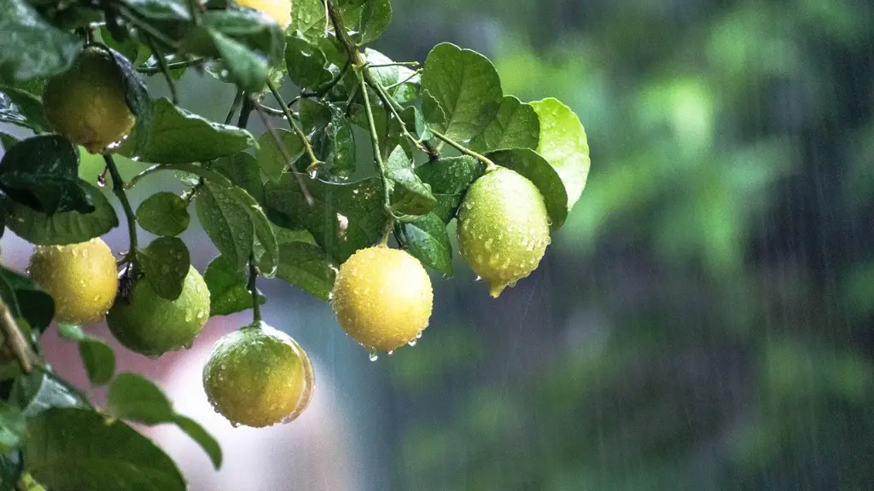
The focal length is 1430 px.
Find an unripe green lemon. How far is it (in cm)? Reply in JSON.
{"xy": [503, 228], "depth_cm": 73.5}
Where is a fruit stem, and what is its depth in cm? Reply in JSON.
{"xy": [125, 207], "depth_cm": 73.7}
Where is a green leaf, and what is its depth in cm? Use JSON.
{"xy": [186, 138], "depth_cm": 67.6}
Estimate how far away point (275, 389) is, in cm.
77.3
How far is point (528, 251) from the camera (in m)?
0.747
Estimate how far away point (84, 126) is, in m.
0.639
